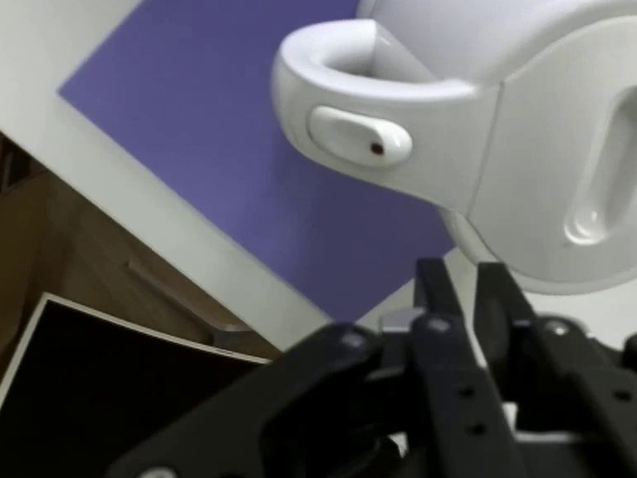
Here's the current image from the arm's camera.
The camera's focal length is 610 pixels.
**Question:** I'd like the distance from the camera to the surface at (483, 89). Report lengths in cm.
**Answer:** roughly 19.8 cm

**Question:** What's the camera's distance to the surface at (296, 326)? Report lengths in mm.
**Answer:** roughly 473 mm

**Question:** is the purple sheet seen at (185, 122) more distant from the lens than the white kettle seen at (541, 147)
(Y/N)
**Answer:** Y

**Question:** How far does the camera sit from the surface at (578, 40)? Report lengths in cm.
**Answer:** roughly 18.9 cm

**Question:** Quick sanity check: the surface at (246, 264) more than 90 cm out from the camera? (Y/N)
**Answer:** N

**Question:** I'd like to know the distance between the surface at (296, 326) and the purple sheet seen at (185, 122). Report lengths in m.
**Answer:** roughly 0.180 m

